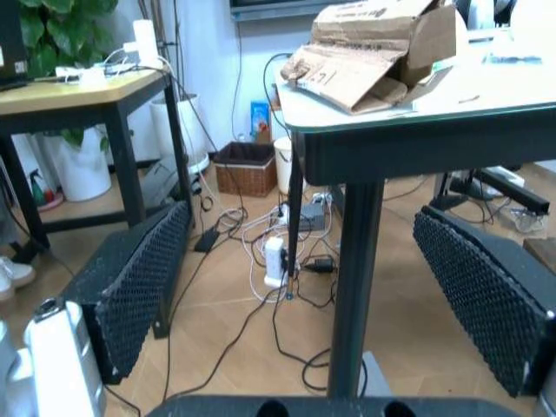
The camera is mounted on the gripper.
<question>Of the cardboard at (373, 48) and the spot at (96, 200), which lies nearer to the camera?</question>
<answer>The cardboard at (373, 48)</answer>
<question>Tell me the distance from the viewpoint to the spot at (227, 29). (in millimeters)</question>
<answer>2323 mm</answer>
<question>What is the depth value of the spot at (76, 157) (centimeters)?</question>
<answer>205.6 cm</answer>
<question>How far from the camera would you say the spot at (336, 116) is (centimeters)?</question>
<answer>25.3 cm</answer>
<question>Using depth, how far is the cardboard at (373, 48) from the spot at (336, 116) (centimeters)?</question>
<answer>7.8 cm</answer>
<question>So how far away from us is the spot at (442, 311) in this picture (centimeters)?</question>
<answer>113.2 cm</answer>
